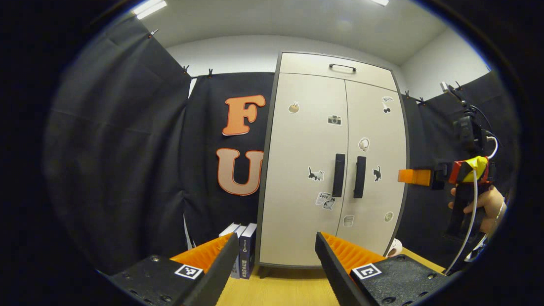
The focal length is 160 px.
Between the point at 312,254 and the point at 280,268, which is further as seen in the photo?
the point at 280,268

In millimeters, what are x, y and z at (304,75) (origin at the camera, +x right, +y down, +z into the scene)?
(122, -347, 543)

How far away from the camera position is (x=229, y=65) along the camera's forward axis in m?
1.177

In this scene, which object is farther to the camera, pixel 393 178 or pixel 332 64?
pixel 332 64

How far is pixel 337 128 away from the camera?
497mm

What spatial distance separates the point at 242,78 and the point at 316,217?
116.5 cm

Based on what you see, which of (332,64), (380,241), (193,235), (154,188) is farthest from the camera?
(193,235)

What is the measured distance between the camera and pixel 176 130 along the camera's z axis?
3.032 feet

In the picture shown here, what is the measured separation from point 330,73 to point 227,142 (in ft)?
2.575

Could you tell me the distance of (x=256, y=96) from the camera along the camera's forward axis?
1.046 m

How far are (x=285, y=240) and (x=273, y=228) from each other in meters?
0.072

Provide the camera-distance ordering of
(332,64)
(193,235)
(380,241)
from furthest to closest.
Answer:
(193,235) → (332,64) → (380,241)

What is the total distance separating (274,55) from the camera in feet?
4.036

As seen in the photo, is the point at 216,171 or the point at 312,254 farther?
the point at 216,171

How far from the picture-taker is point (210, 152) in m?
1.043

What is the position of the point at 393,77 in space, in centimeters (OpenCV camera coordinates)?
(55.0, -40.3, 48.8)

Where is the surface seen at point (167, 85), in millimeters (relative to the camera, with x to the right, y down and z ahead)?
(-665, -491, 756)

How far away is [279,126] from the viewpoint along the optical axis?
0.519m

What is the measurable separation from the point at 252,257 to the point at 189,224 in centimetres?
66.9

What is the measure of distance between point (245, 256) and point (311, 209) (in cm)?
34.0

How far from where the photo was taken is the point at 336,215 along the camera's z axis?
463mm

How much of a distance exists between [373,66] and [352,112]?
0.346 metres

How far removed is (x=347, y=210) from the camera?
1.494ft
